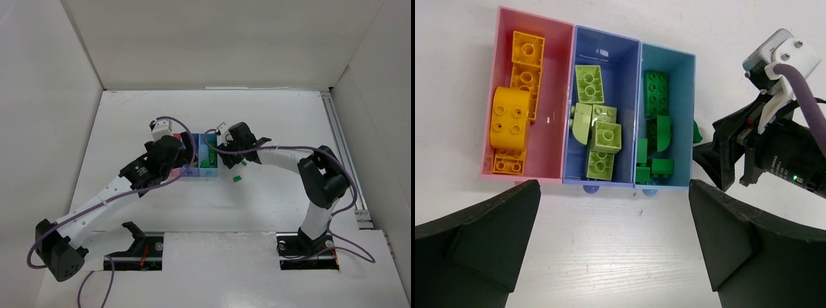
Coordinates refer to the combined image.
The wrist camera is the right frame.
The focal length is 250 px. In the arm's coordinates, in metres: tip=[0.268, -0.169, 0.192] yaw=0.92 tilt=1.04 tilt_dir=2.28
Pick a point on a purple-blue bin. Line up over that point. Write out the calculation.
Purple-blue bin: at (624, 83)
Spot straight below the gripper: (581, 185)
Error right in the picture ≈ 0.058 m
Error up in the picture ≈ 0.126 m
Picture right, in the arm's axes = (cos(yaw), sin(yaw)) = (cos(0.92), sin(0.92)) = (0.606, 0.796)
Picture up, in the arm's axes = (-sin(yaw), cos(yaw)) = (-0.796, 0.606)
Move = error right × picture right + error up × picture up = 0.058 × (0.606, 0.796) + 0.126 × (-0.796, 0.606) = (-0.065, 0.123) m
Goal = tip + move = (0.268, -0.169) + (-0.065, 0.123) = (0.203, -0.046) m
Distance to move = √((-0.065)² + 0.123²) = 0.139 m
Already lined up (within 0.02 m)? 0.139 ≥ 0.02, so no
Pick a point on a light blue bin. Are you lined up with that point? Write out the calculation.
Light blue bin: at (681, 96)
Spot straight below the gripper: (581, 185)
Error right in the picture ≈ 0.134 m
Error up in the picture ≈ 0.115 m
Picture right, in the arm's axes = (cos(yaw), sin(yaw)) = (cos(0.92), sin(0.92)) = (0.606, 0.796)
Picture up, in the arm's axes = (-sin(yaw), cos(yaw)) = (-0.796, 0.606)
Move = error right × picture right + error up × picture up = 0.134 × (0.606, 0.796) + 0.115 × (-0.796, 0.606) = (-0.010, 0.176) m
Goal = tip + move = (0.268, -0.169) + (-0.010, 0.176) = (0.258, 0.007) m
Distance to move = √((-0.010)² + 0.176²) = 0.176 m
Lined up (within 0.02 m)? 0.176 ≥ 0.02, so no
